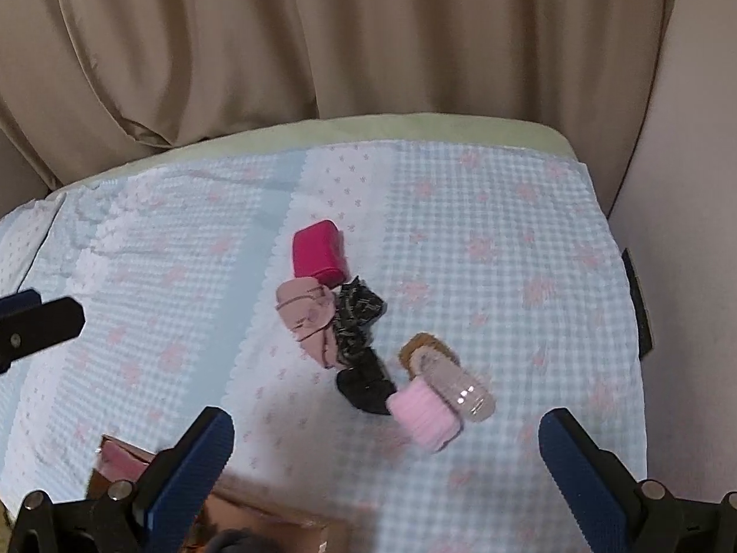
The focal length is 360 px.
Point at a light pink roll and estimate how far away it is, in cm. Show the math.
Position in the image: (417, 407)
Endpoints: (406, 430), (442, 400)
Apparent size = √((442 - 406)² + (430 - 400)²) = 47 px
Real size ≈ 4.8 cm
Depth = focal length × real size / apparent size = 360 × 4.8 / 47 = 36.8 cm
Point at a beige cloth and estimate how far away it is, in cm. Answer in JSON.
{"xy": [205, 29], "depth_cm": 56.1}
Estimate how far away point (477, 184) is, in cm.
57.8
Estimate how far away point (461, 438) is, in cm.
37.7
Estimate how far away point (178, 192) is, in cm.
69.7
